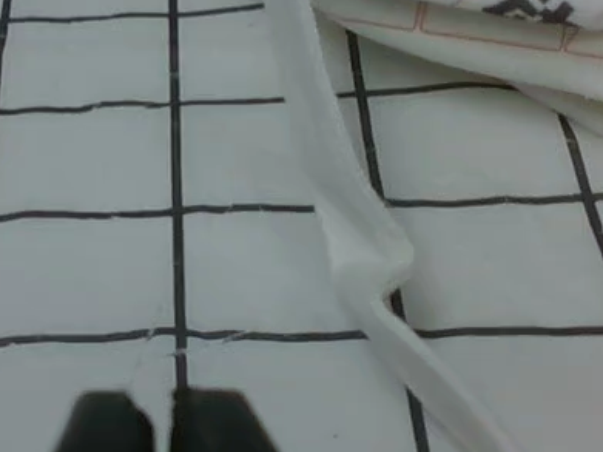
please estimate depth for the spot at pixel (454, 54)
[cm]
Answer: 32.6 centimetres
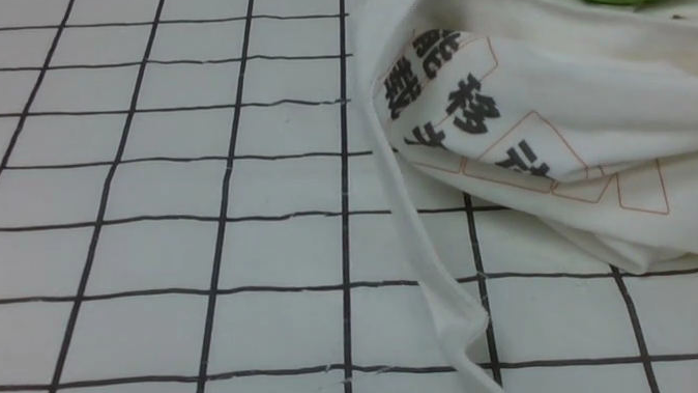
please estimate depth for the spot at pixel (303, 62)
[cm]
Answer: 43.8 centimetres
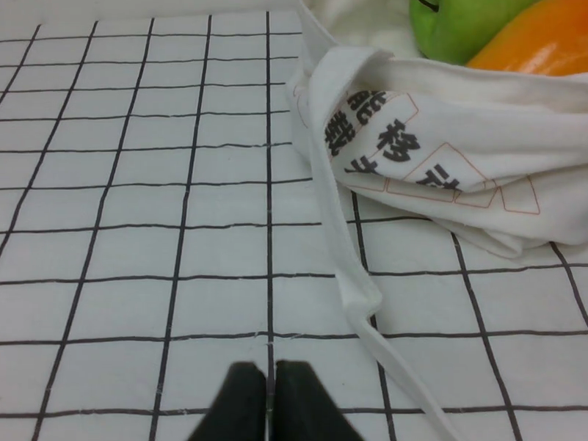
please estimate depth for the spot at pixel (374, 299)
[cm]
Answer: 30.2 centimetres
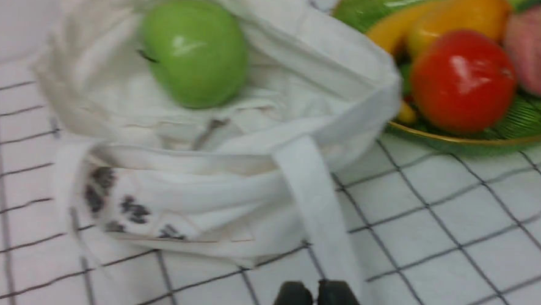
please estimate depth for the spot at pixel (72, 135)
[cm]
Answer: 34.3 centimetres
